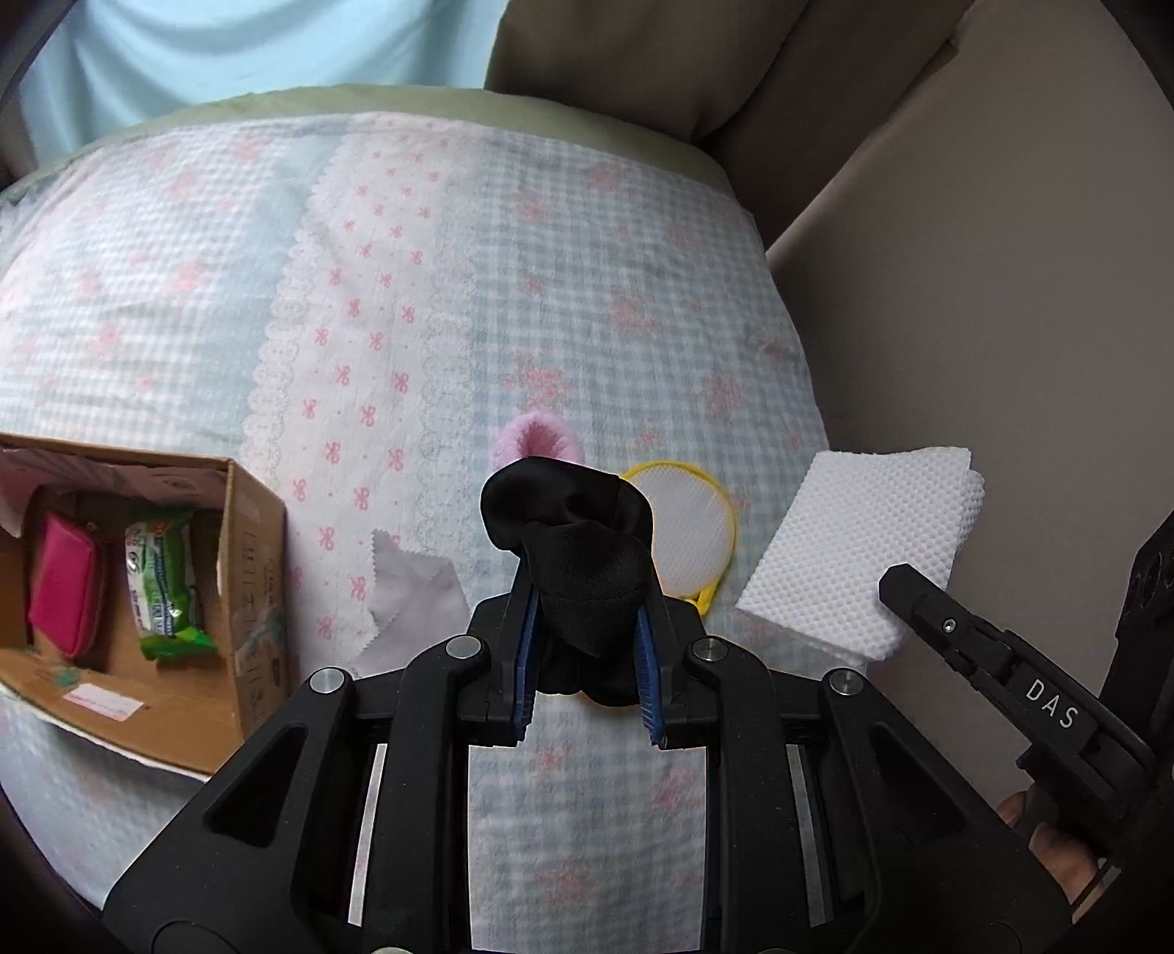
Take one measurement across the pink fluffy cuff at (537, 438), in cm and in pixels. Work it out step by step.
True size ~ 5.2 cm
Opposite edges: (497, 441), (576, 436)
Size in the image = sqrt((576 - 497)**2 + (441 - 436)**2) = 79 px
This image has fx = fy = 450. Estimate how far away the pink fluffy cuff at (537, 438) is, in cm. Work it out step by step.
Depth = focal length * true size / size in the image = 450 * 5.2 / 79 = 29.6 cm
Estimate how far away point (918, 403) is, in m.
0.469
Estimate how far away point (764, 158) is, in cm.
57.7
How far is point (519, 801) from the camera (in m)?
0.239
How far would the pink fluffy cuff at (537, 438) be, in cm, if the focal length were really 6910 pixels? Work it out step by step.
Depth = focal length * true size / size in the image = 6910 * 5.2 / 79 = 454.8 cm
